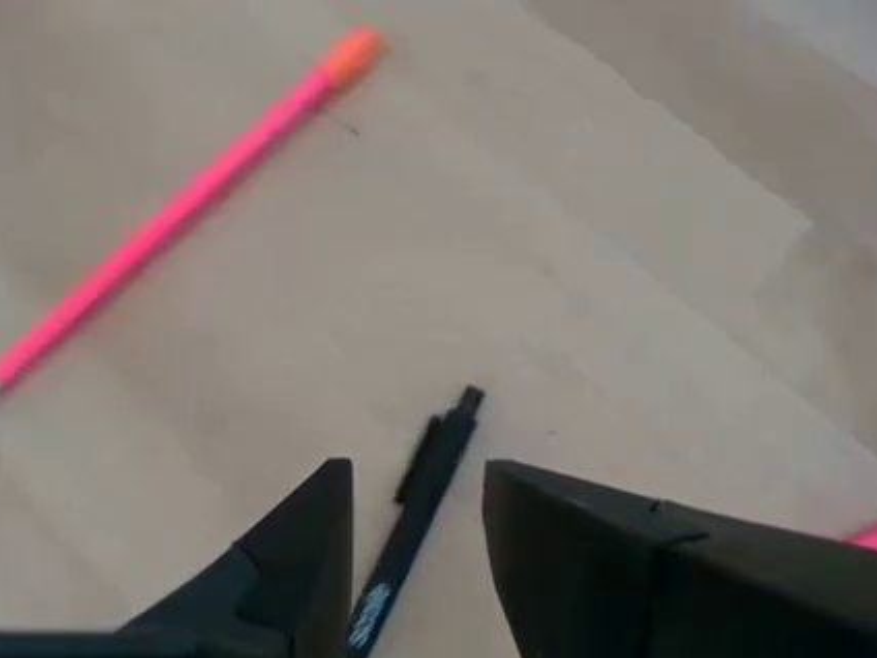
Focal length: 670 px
Input: Quick sanity check: is the black pen at (x=412, y=516) closer than 7 centimetres to the end effector tips?
Output: No
Input: what sideways move puts the gripper in line with the long pink pencil at (x=166, y=218)? No need to be exact.
Output: Left by 8 centimetres
Input: how far do I still have to push forward to be even with the long pink pencil at (x=166, y=218)
No need to be exact.
Output: Approximately 14 centimetres
Input: For pointing straight at the long pink pencil at (x=166, y=218), is the needed shift up or down in the camera frame?
Output: Up
